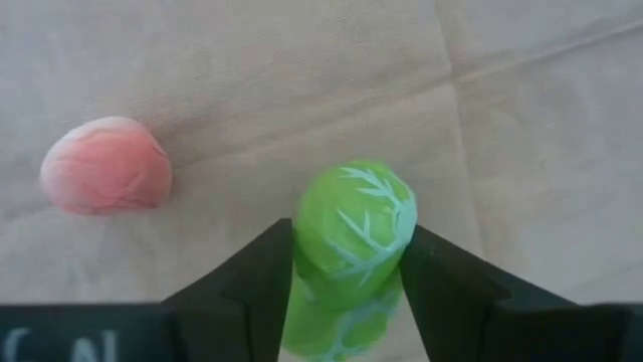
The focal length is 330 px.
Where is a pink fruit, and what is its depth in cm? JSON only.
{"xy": [105, 165], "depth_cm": 8.9}
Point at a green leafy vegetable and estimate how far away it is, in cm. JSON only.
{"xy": [353, 236], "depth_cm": 9.0}
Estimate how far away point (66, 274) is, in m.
0.12
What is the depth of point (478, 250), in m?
0.14
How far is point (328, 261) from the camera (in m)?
0.09
